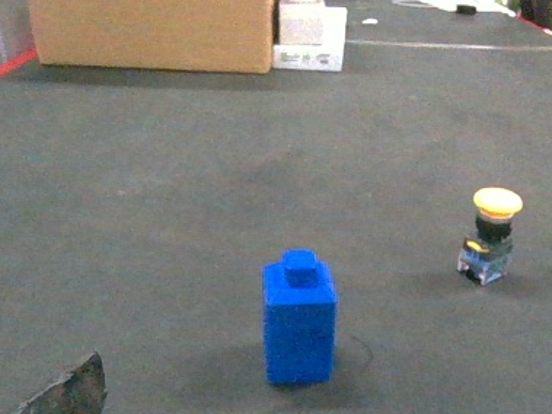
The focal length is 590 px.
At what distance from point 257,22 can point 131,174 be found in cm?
51.4

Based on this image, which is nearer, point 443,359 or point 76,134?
point 443,359

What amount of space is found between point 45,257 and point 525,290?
0.44 m

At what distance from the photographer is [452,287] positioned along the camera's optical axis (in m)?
0.51

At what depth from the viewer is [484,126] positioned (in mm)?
937

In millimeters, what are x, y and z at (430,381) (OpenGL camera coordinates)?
(110, -124, -406)

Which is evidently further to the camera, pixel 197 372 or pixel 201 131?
pixel 201 131

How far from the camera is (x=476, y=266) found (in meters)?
0.51

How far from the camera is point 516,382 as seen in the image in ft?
1.33

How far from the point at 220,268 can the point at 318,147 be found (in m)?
0.34

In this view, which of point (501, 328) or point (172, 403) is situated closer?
point (172, 403)

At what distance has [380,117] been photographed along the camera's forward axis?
0.96 metres

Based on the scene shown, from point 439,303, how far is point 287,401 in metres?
0.17

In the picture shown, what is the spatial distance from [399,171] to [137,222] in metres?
0.34

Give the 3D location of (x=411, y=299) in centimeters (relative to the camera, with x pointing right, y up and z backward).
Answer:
(11.5, -7.9, -49.3)

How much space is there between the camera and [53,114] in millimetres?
949

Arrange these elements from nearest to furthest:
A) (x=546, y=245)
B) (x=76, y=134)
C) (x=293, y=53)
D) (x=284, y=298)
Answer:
(x=284, y=298), (x=546, y=245), (x=76, y=134), (x=293, y=53)

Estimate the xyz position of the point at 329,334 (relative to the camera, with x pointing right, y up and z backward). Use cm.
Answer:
(3.6, -8.6, -38.7)

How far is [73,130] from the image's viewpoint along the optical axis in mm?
882

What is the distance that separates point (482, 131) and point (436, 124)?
0.07 meters

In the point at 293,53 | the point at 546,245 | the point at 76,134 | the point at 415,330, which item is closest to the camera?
the point at 415,330

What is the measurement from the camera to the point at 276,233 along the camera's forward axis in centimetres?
60.5

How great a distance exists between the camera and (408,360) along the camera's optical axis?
42.5 cm
